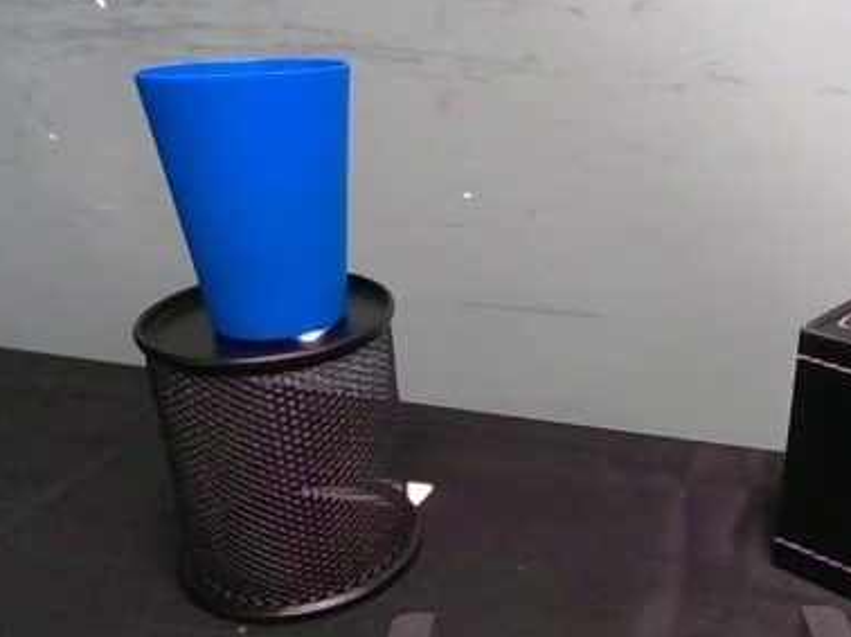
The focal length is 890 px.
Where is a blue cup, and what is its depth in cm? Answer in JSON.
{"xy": [251, 133], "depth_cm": 25.1}
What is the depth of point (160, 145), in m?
0.262
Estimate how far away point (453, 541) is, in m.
0.345
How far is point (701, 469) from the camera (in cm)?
39.5
